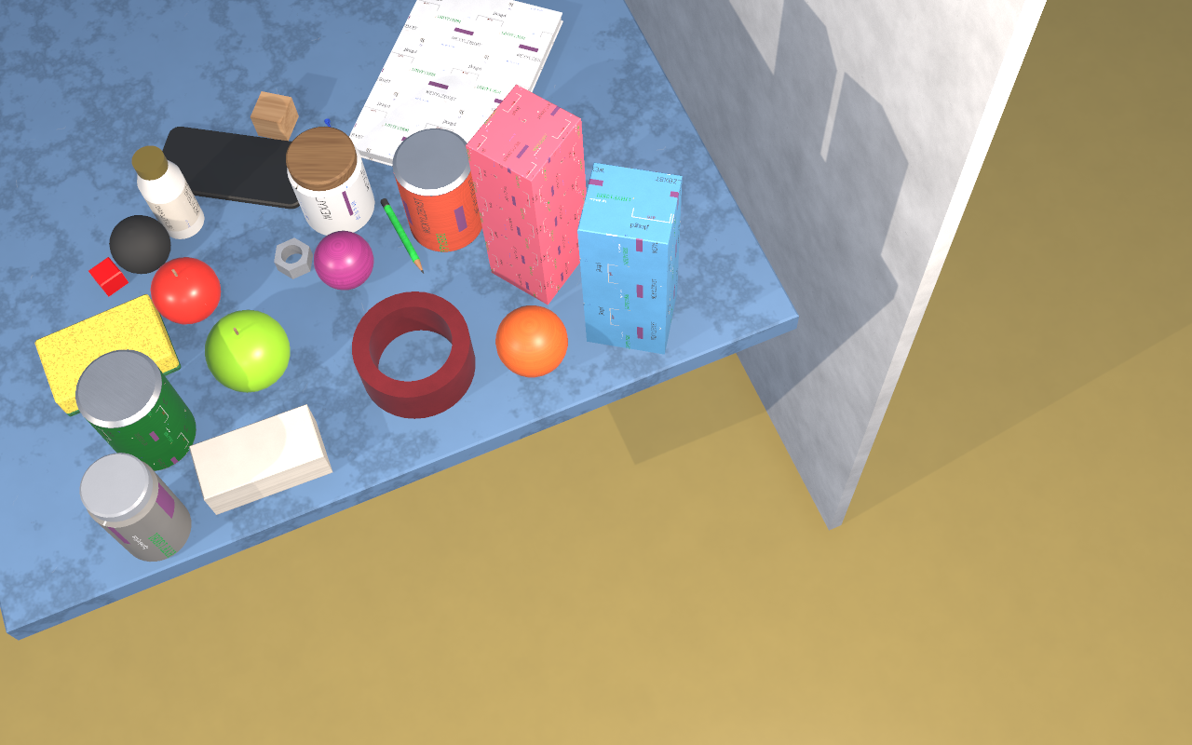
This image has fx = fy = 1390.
> From this vantage point, how far off is the block at pixel (260,459)?
around 1.23m
> Give me the range from the camera to the ball at pixel (140,244).
around 1.31m
> Between the spot at (1012,486) and the spot at (105,318), which is at greater depth?
the spot at (1012,486)
